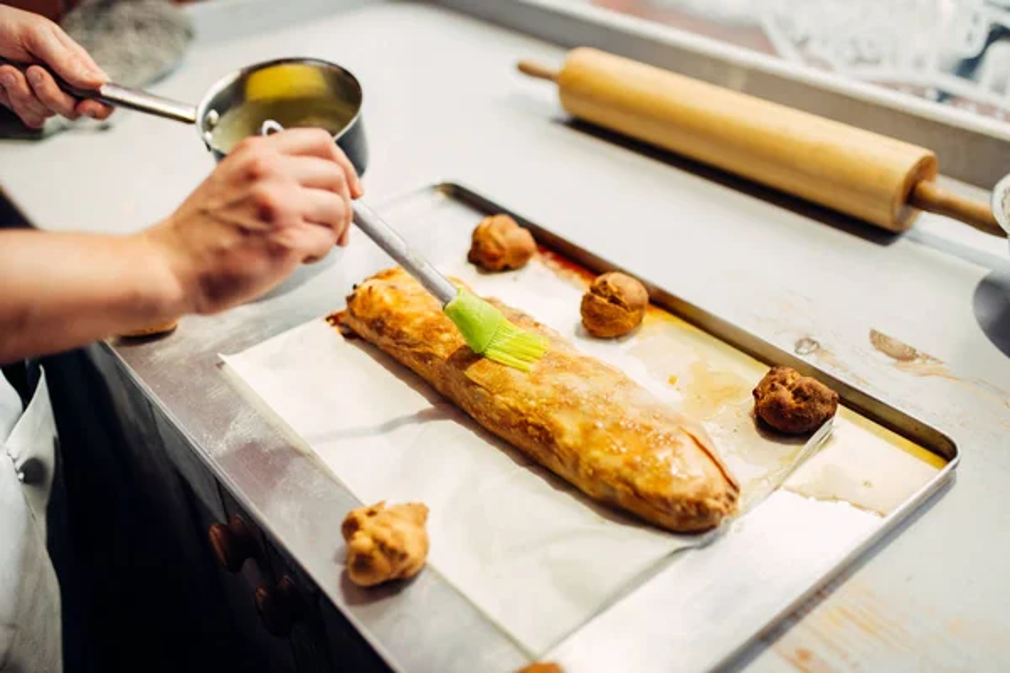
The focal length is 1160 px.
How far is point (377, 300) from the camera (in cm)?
82.7
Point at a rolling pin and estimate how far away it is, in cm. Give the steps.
Pixel: (761, 142)
Edge pixels: (519, 64), (1004, 233)
Apparent size = sqrt((1004 - 519)^2 + (233 - 64)^2) = 514 px
Physical size ≈ 43.8 cm
Distance from the camera = focal length * physical size / apparent size = 1160 * 43.8 / 514 = 98.8 cm
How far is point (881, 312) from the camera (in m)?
0.862
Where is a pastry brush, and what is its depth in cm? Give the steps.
Pixel: (448, 295)
Edge pixels: (263, 127), (529, 365)
Apparent size = sqrt((529 - 263)^2 + (365 - 127)^2) = 357 px
Physical size ≈ 23.5 cm
Distance from the camera = focal length * physical size / apparent size = 1160 * 23.5 / 357 = 76.4 cm
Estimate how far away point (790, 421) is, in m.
0.722
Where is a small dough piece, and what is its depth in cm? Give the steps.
Pixel: (793, 401)
Edge pixels: (754, 392), (835, 411)
Apparent size = sqrt((835 - 754)^2 + (411 - 392)^2) = 83 px
Physical size ≈ 5.1 cm
Distance from the camera = focal length * physical size / apparent size = 1160 * 5.1 / 83 = 71.3 cm
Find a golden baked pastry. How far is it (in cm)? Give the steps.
Pixel: (558, 409)
Edge pixels: (352, 295), (733, 510)
Apparent size = sqrt((733 - 352)^2 + (510 - 295)^2) = 437 px
Physical size ≈ 27.3 cm
Distance from the camera = focal length * physical size / apparent size = 1160 * 27.3 / 437 = 72.5 cm
